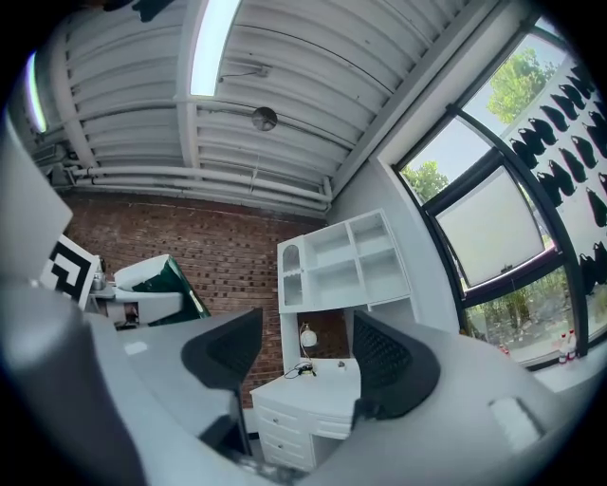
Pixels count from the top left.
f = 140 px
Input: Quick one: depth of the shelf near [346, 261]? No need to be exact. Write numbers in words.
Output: One hundred two centimetres
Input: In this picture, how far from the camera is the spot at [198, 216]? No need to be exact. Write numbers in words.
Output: One hundred forty centimetres
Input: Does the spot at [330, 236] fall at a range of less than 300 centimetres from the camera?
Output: Yes
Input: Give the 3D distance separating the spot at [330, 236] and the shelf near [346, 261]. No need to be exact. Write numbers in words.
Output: Thirty-four centimetres
